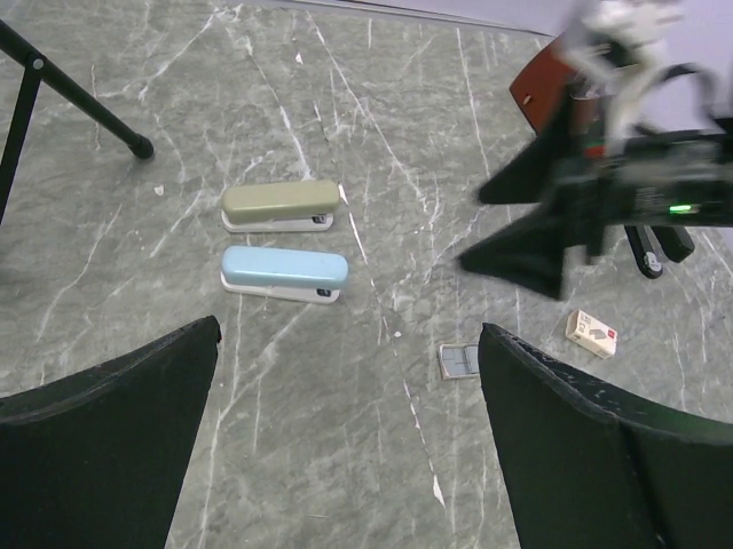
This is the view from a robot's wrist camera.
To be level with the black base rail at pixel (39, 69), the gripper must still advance 18 centimeters.
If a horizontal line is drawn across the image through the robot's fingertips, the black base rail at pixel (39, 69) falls above it.
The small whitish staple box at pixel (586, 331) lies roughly 42 centimeters from the fingertips.
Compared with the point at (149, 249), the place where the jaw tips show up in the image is lower.
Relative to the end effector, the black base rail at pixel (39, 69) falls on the left.
